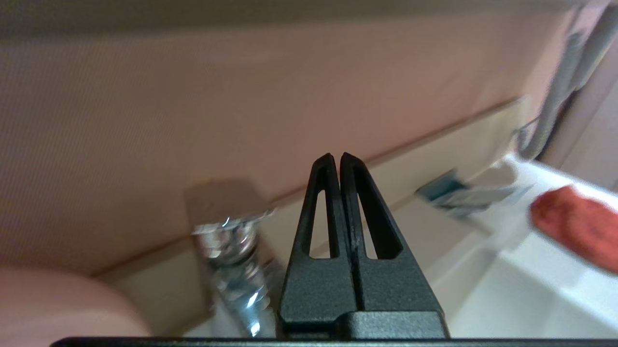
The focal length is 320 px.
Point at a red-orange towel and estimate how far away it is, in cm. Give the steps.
Pixel: (571, 217)
Edge pixels: (568, 248), (597, 201)
Span in pixels = sqrt((597 - 568)^2 + (248 - 201)^2) = 55 px
Physical span ≈ 8.0 cm
Depth = focal length * physical span / span in pixels = 320 * 8.0 / 55 = 46.5 cm
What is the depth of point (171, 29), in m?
0.183
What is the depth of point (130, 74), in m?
0.181
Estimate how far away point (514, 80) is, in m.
0.493
